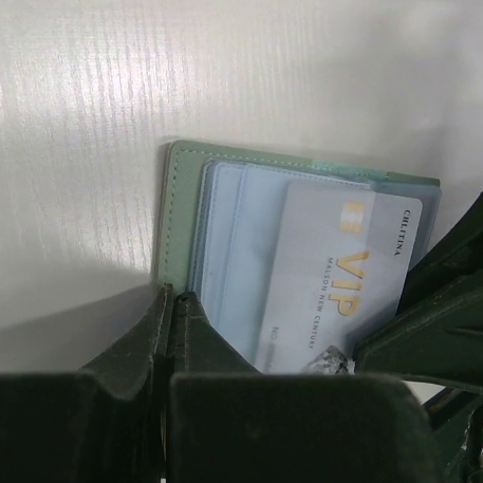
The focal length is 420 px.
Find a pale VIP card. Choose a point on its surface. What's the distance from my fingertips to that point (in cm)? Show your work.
Where the fingertips would meet: pixel (181, 301), depth ~ 14.9 cm
Pale VIP card: pixel (346, 239), depth ~ 14.6 cm
Ahead = object depth - fingertip depth = 14.6 - 14.9 = -0.3 cm
Right of the fingertips ~ 5.8 cm
Down from the fingertips ~ -2.2 cm
Straight-line distance = sqrt(ahead**2 + right**2 + down**2) = sqrt((-0.3)**2 + 5.8**2 + (-2.2)**2) = 6.2 cm
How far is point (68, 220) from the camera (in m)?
0.13
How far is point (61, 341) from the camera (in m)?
0.13
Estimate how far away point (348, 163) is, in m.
0.19
